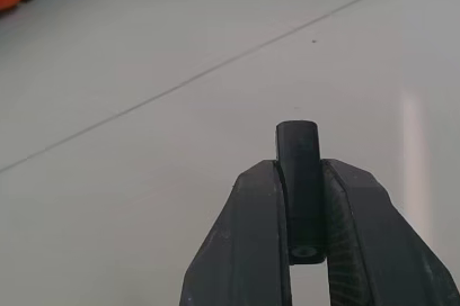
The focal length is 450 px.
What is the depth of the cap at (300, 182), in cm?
9.7
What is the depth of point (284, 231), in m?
0.071
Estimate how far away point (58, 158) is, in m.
0.247
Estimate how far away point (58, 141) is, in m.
0.257
